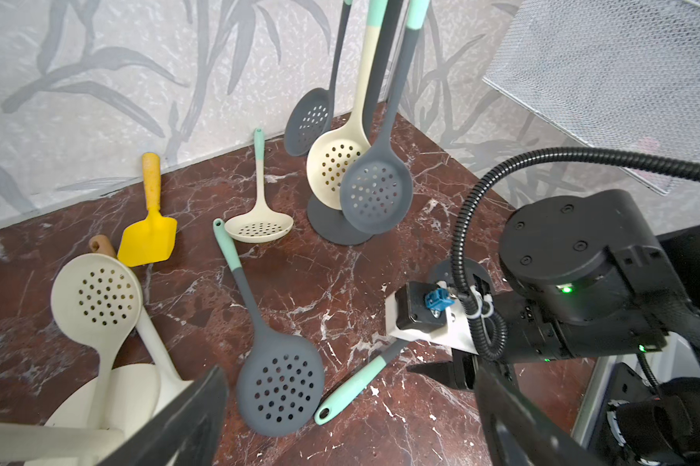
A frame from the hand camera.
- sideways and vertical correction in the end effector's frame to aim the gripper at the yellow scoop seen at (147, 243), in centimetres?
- Move 29.3 cm left and 9.6 cm down.
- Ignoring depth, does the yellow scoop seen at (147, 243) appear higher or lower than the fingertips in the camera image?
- The yellow scoop seen at (147, 243) is higher in the camera image.
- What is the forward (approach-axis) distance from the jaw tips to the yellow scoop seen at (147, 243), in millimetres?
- 265 mm more.
